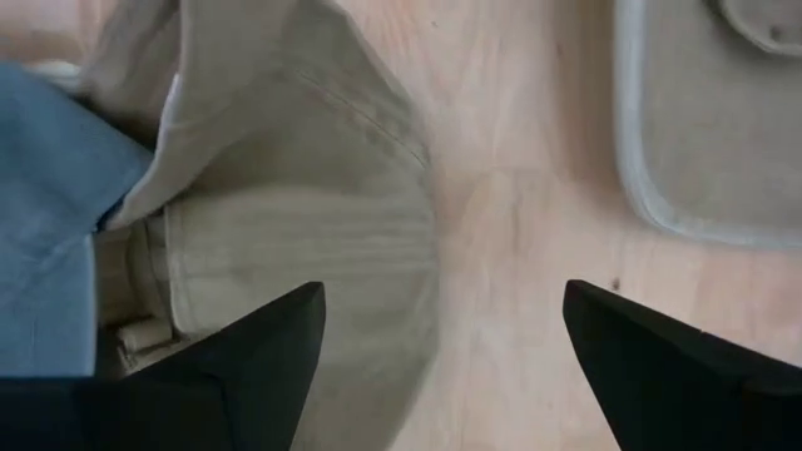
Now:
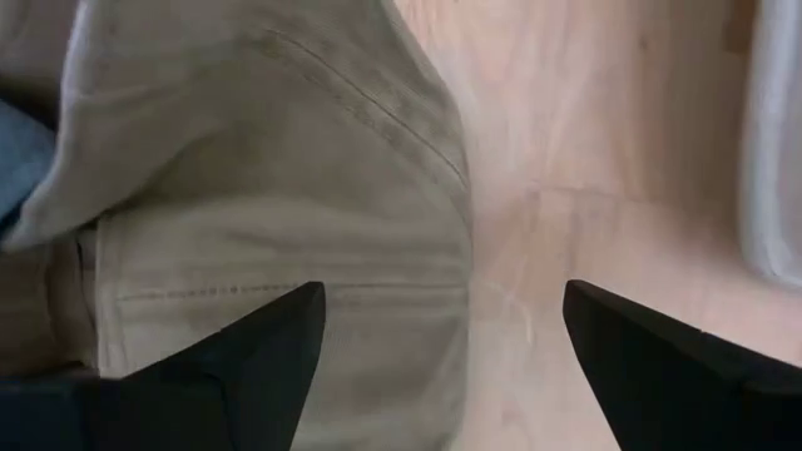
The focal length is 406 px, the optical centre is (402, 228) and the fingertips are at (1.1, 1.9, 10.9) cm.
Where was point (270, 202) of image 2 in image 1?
[284, 188]
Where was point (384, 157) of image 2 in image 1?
[366, 151]
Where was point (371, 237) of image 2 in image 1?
[361, 209]
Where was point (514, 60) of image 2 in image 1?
[462, 71]
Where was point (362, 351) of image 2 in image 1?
[358, 295]
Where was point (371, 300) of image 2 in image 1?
[363, 255]
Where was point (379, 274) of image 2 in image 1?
[368, 236]
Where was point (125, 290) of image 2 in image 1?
[187, 262]
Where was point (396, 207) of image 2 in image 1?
[377, 188]
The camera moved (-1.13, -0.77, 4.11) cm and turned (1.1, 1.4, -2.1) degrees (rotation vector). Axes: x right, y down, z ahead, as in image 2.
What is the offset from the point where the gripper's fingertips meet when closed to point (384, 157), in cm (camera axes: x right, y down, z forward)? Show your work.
Match in image 1: (366, 151)
Lens distortion: small
Corrected for the turn = (366, 151) rotated by (-1.1, -1.4, 2.1) degrees = (359, 157)
Shift in x = 359 - 384 = -25 px
Pixels from centre = 359 - 402 = -43 px
Depth = (focal length × move right - pixels from centre × move ahead) / shift = (406 × (-1.13) - (-43) × 4.11) / (-25) = (-458.78 - (-176.73)) / (-25) = -282.05 / (-25) = 11.3 cm
Right of the camera = (x - centre x) × depth / focal length = (384 - 402) × 11.3 / 406 = -0.5 cm
Down from the camera = (y - centre y) × depth / focal length = (157 - 228) × 11.3 / 406 = -2.0 cm
Offset = (right, down, depth) - fingertips = (-0.5, -2.0, 11.3) - (1.1, 1.9, 10.9) = (-1.6, -3.9, 0.4) cm
Would closing now pinch that exact spot? no
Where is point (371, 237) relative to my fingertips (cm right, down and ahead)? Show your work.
Match in image 1: (361, 209)
Lens distortion: small
Corrected for the turn = (361, 209) rotated by (-1.1, -1.4, 2.1) degrees = (352, 215)
Shift in y = 215 - 237 = -22 px
Pixels from centre = 215 - 228 = -13 px
Depth = (focal length × move down - pixels from centre × move ahead) / shift = (406 × (-0.77) - (-13) × 4.11) / (-22) = (-312.62 - (-53.43)) / (-22) = -259.19 / (-22) = 11.8 cm
Right of the camera = (x - centre x) × depth / focal length = (371 - 402) × 11.8 / 406 = -0.9 cm
Down from the camera = (y - centre y) × depth / focal length = (237 - 228) × 11.8 / 406 = 0.3 cm
Offset = (right, down, depth) - fingertips = (-0.9, 0.3, 11.8) - (1.1, 1.9, 10.9) = (-2.0, -1.6, 0.9) cm
Would closing now pinch that exact spot? maybe
